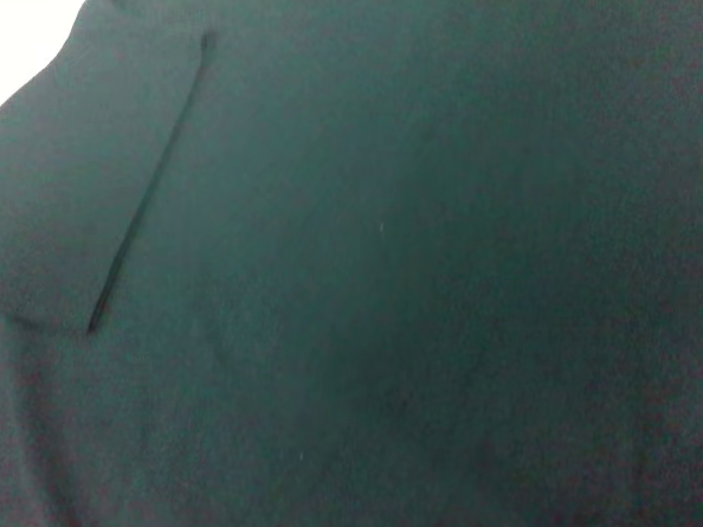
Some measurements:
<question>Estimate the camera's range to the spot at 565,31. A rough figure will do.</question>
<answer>about 32 centimeters</answer>
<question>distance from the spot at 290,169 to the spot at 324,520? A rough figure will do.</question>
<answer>about 16 centimeters</answer>
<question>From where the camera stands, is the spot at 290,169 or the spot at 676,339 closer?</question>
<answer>the spot at 676,339</answer>
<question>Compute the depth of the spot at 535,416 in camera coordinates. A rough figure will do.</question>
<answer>about 26 centimeters</answer>
